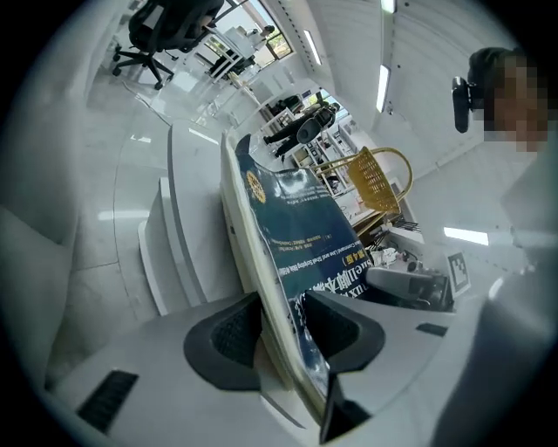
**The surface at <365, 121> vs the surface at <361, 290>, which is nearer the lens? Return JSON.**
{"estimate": "surface at <361, 290>"}

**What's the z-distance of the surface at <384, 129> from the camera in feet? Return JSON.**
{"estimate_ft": 7.8}

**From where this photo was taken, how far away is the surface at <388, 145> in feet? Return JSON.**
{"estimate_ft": 8.7}

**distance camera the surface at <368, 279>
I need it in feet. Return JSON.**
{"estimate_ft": 0.4}

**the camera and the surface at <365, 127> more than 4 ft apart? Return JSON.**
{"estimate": true}

